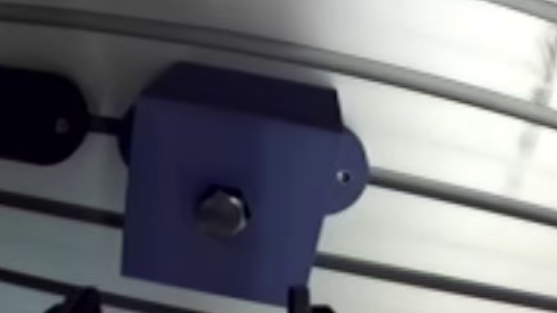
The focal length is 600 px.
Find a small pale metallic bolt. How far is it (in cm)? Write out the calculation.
Position in the image: (222, 212)
Edge pixels: (196, 212), (247, 212)
Size in the image = 247 - 196 = 51 px
Real size ~ 1.9 cm
Depth = focal length * real size / size in the image = 600 * 1.9 / 51 = 22.4 cm
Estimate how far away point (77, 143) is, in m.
0.273
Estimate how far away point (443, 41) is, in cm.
25.4
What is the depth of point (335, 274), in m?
0.312
